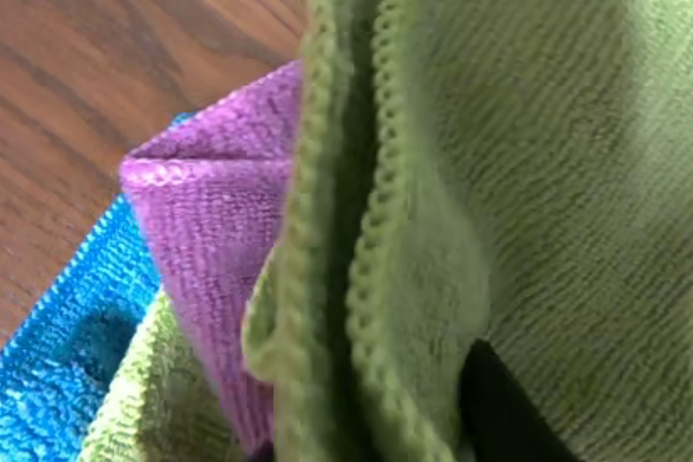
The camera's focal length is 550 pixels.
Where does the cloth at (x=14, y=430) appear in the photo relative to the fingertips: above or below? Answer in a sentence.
In the photo, the cloth at (x=14, y=430) is below the fingertips.
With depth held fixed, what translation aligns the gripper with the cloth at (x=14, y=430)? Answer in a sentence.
Lining up the fingers on the cloth at (x=14, y=430) means moving them 7.8cm to the left and 2.1cm down.
